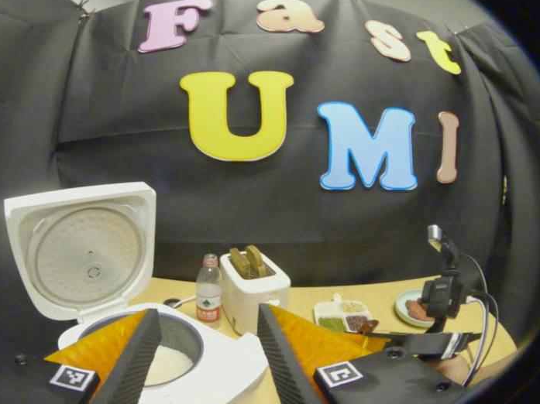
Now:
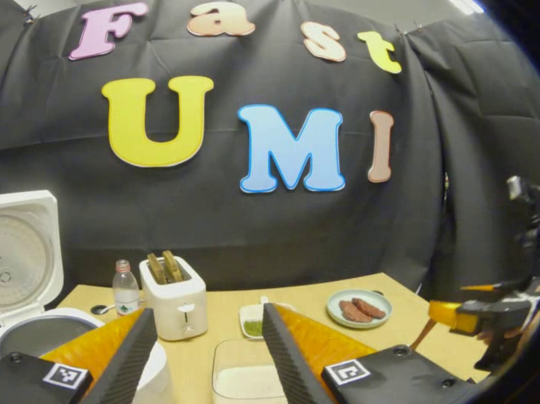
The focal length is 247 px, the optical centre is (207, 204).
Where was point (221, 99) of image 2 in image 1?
[299, 95]
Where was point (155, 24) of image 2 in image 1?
[223, 18]
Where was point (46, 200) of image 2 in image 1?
[145, 193]
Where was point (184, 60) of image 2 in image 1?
[260, 55]
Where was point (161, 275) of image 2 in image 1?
[246, 270]
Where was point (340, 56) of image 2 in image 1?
[406, 55]
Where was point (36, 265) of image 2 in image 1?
[126, 259]
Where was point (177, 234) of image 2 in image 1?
[258, 229]
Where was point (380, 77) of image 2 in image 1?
[443, 77]
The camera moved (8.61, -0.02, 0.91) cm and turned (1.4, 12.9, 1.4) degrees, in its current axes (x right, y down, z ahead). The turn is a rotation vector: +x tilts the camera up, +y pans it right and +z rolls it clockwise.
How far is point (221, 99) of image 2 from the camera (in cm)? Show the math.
In image 1: (299, 95)
Lens distortion: too large to triangulate
Estimated depth: about 72.9 cm
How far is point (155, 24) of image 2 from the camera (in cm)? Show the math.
In image 1: (223, 18)
Lens distortion: too large to triangulate
Estimated depth: about 67.0 cm
